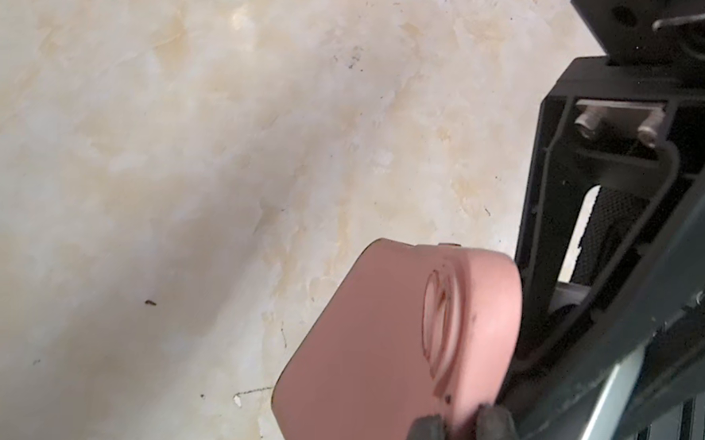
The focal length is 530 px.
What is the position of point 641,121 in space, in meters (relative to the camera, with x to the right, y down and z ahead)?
(0.064, -0.020, 0.107)

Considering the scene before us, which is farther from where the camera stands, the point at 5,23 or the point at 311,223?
the point at 5,23

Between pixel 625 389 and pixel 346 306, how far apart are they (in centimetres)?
6.6

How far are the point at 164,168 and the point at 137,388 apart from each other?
0.471ft

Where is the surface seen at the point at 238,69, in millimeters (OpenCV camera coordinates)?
(-92, -122, 466)

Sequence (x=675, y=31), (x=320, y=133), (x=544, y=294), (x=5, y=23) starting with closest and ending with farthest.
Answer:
1. (x=675, y=31)
2. (x=544, y=294)
3. (x=320, y=133)
4. (x=5, y=23)

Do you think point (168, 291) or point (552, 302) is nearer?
point (552, 302)

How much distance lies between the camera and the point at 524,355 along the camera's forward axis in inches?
4.51

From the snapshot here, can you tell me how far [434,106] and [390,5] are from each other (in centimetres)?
11.8

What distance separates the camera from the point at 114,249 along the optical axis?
0.403 metres

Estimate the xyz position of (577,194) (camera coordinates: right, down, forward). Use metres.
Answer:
(0.060, -0.006, 0.133)

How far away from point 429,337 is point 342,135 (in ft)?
1.153

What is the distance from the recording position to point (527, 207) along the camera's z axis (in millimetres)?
129

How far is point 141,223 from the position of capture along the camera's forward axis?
0.411 m

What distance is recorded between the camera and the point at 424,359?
105 millimetres

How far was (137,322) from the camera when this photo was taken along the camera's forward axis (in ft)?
1.262

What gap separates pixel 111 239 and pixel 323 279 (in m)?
0.145

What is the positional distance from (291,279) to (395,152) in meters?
0.126

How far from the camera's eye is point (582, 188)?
5.26 inches

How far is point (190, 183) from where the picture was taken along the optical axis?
42.3 centimetres

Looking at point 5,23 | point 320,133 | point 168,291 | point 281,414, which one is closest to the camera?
point 281,414

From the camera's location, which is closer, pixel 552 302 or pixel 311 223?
pixel 552 302

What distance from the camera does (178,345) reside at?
0.379 m
